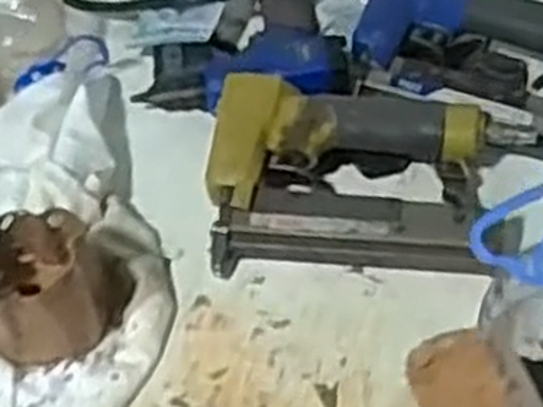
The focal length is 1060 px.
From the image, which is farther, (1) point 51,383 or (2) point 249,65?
(2) point 249,65

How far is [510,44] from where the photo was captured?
2.460 feet

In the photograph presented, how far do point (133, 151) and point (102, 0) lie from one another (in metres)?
0.187

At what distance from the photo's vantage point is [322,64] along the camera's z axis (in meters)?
0.728

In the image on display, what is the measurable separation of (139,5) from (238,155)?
0.691ft

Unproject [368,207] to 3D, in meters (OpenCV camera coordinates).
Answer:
(0.060, 0.003, 0.653)

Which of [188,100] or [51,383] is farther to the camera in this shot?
[188,100]

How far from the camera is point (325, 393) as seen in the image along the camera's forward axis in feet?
1.948

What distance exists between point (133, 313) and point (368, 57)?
246mm

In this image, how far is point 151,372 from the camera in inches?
24.18

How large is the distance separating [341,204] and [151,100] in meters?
0.182

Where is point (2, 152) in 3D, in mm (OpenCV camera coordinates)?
(-183, -35, 745)

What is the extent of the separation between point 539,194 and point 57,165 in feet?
1.021

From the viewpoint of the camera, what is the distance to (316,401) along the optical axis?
591 millimetres

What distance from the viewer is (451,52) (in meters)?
0.776

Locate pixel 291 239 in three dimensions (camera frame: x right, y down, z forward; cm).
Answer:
(1.3, 2.2, 64.9)

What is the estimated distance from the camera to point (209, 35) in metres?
0.786

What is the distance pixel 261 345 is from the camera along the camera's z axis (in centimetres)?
62.2

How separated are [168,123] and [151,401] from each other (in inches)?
9.01

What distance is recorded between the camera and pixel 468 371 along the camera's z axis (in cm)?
29.7
